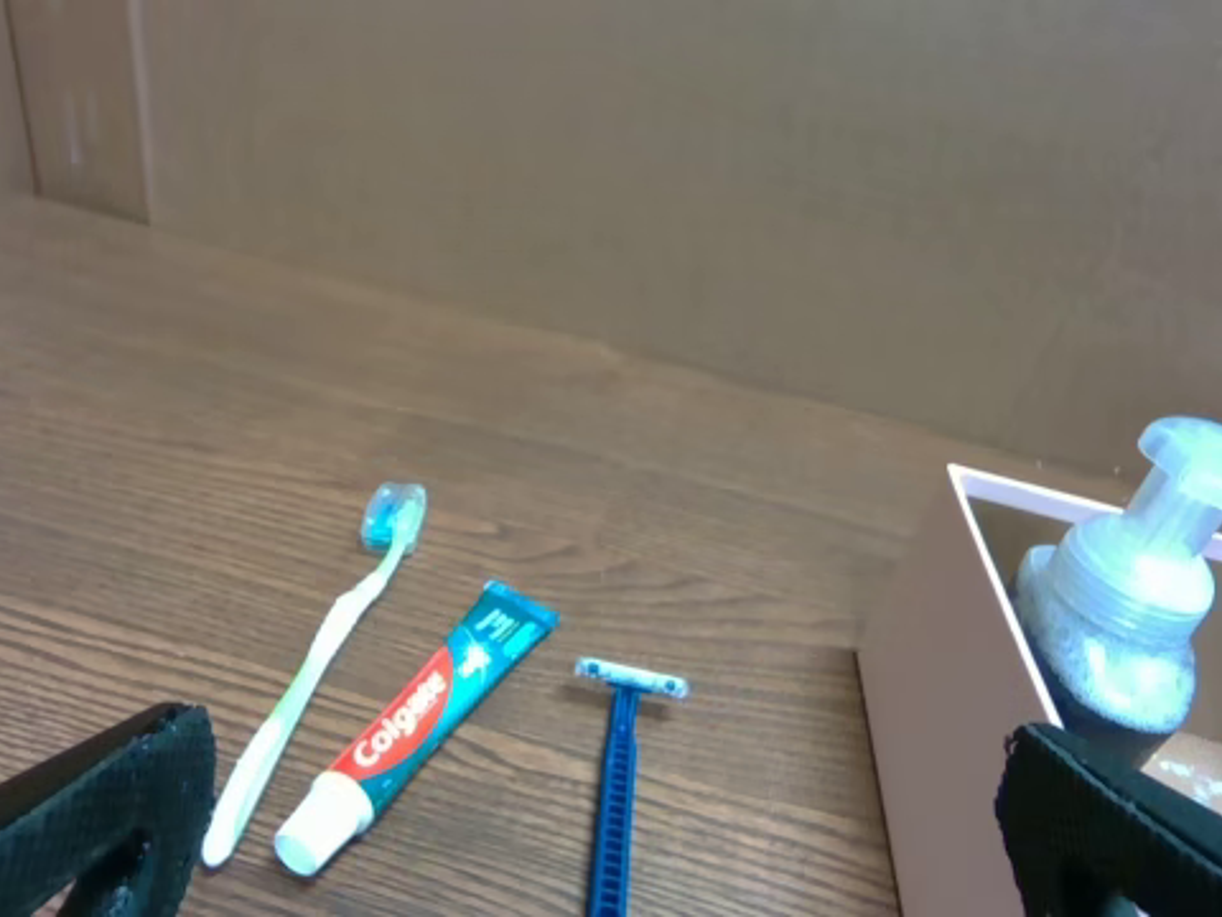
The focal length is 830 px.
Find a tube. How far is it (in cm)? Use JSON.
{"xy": [507, 622], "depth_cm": 33.8}
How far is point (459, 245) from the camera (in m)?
0.60
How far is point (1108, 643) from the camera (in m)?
0.24
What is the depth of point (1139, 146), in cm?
50.2
